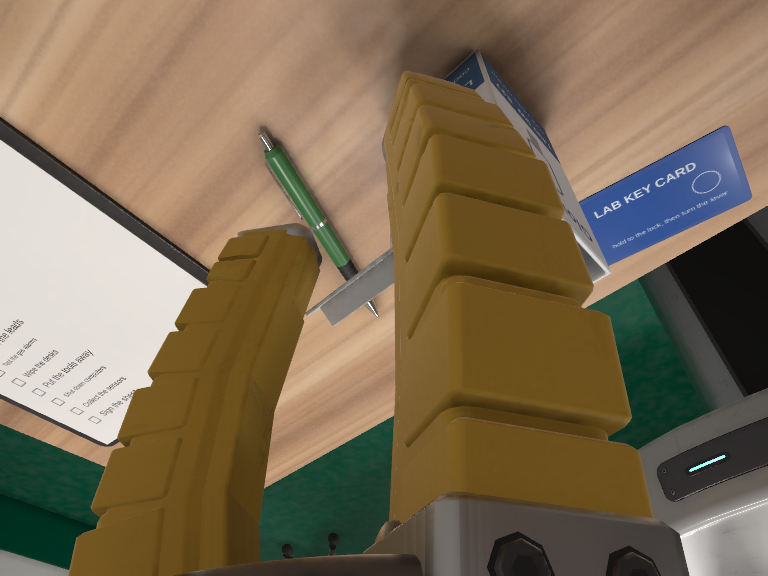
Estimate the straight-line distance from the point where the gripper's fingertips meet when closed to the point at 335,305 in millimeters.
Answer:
23

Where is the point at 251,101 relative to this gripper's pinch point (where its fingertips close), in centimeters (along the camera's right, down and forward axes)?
(-6.6, -7.8, 12.9)

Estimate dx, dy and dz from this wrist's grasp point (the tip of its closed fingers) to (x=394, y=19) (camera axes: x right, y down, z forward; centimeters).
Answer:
(0.4, -10.5, 10.4)

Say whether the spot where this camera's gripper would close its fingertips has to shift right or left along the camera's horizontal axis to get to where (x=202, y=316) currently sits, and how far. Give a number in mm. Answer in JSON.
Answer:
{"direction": "left", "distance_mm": 41}

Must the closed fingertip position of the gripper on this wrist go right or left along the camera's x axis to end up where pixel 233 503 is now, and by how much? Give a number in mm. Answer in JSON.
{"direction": "left", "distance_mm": 25}

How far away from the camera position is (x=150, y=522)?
0.282 ft

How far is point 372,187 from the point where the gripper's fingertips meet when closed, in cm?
16.7

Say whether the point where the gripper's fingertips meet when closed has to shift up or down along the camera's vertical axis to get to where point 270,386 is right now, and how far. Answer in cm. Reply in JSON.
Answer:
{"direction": "down", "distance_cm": 3.4}

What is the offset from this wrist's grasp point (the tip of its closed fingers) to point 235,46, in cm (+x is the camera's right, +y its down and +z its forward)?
(-6.9, -9.7, 11.2)

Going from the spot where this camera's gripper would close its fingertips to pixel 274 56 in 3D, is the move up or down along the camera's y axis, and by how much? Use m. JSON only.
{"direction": "up", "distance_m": 0.094}

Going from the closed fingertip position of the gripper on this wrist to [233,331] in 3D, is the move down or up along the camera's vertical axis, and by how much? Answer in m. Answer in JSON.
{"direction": "down", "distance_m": 0.023}

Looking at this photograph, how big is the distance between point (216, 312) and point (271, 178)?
19.1cm

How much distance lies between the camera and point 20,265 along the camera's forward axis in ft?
1.097

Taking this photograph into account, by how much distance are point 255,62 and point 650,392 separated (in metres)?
1.928

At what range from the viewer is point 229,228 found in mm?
321

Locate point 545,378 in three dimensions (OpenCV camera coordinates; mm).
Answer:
(14, 8, 48)

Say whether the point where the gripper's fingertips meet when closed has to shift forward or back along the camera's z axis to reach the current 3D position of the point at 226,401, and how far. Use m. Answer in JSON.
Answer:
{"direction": "back", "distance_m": 0.038}

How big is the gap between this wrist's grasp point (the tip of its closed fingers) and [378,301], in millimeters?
220

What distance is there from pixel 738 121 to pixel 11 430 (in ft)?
7.956

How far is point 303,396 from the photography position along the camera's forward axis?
1.401 ft
